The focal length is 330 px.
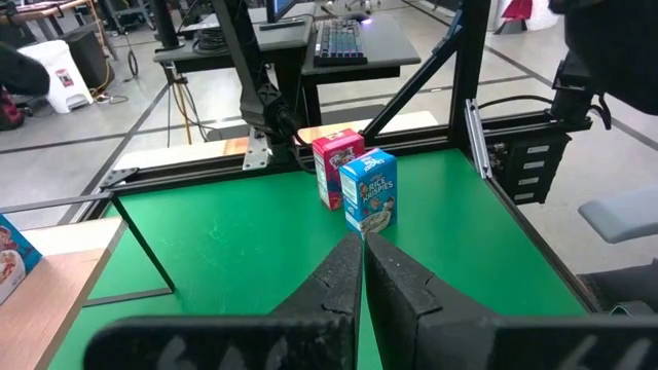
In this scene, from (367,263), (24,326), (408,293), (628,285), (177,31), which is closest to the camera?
(408,293)

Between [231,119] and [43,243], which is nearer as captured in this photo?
[43,243]

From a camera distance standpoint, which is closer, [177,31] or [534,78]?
[177,31]

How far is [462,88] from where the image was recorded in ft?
2.036

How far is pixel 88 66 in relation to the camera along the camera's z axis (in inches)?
143.32

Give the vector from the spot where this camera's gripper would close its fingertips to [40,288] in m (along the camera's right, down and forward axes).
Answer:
(-0.285, 0.076, 0.202)

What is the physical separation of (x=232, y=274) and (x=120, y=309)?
6.19 inches

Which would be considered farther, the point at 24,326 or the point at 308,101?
the point at 308,101

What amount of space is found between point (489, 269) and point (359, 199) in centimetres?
20.0

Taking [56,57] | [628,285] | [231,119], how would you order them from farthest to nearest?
1. [56,57]
2. [231,119]
3. [628,285]

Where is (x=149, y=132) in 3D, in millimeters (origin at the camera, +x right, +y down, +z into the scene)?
(-1605, -495, 2916)

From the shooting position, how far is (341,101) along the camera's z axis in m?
2.956

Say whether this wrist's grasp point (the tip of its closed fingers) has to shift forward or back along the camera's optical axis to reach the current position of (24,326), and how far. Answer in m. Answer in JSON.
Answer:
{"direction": "forward", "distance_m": 0.171}

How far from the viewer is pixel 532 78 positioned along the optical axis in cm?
300.5

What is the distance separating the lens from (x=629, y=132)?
219.7 centimetres

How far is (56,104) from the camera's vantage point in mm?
3420

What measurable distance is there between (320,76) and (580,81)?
64.0 centimetres

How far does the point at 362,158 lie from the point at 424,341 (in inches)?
16.49

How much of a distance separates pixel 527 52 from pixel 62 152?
4572mm

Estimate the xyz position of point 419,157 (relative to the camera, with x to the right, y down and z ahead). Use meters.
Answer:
(0.178, -0.062, 0.674)

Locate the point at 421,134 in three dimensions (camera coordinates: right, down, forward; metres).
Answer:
(0.193, -0.117, 0.721)

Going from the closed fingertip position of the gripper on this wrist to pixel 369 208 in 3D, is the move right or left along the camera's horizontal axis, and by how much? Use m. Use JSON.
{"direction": "right", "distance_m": 0.045}

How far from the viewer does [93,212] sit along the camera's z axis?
62.2 centimetres

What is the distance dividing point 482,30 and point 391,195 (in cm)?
32.7

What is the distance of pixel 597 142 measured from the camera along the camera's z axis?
2.140 metres

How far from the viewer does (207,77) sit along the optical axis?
3795mm

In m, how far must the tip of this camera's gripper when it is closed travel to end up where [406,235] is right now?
0.422
